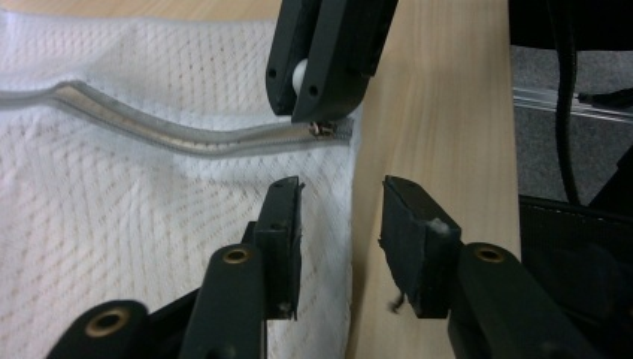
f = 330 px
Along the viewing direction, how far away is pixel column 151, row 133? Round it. 0.15 m or so.
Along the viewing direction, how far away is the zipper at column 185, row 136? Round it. 0.15 m or so.
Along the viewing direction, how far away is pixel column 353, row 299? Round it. 0.11 m or so.
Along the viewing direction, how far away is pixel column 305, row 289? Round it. 0.12 m or so.
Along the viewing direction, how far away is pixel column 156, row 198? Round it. 0.14 m or so.
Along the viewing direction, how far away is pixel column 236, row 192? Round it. 0.13 m or so.
